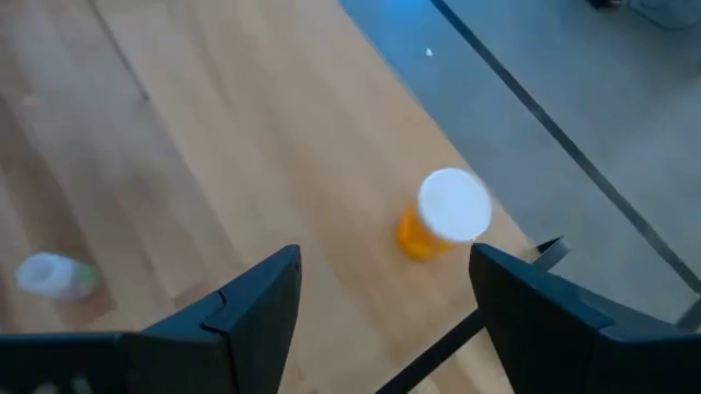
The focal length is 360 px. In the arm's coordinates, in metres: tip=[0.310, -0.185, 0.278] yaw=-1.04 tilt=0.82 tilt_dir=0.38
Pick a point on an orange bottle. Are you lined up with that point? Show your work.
Orange bottle: pixel (445, 213)
Where the gripper would land, going straight down: (339, 316)
Offset right in the picture ≈ 0.052 m
Offset up in the picture ≈ 0.049 m
Picture right, in the arm's axes = (cos(yaw), sin(yaw)) = (cos(-1.04), sin(-1.04)) = (0.506, -0.862)
Picture up, in the arm's axes = (-sin(yaw), cos(yaw)) = (0.862, 0.506)
Move = offset right × picture right + offset up × picture up = 0.052 × (0.506, -0.862) + 0.049 × (0.862, 0.506) = (0.069, -0.020) m
Goal = tip + move = (0.310, -0.185) + (0.069, -0.020) = (0.379, -0.205) m
Length of the move = √(0.069² + (-0.020)²) = 0.072 m
Lined up (within 0.02 m)? 0.072 ≥ 0.02, so no
